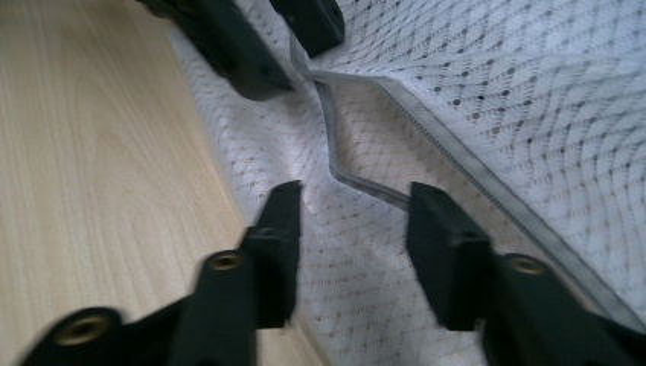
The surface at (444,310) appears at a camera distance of 2.6 inches.
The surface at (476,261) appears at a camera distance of 2.5 inches.
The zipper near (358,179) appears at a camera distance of 5.0 inches.
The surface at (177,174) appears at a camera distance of 5.8 inches.
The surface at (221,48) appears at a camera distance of 4.3 inches.
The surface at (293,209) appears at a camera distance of 3.3 inches.
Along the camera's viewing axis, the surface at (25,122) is 6.5 inches out.
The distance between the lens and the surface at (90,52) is 7.3 inches.
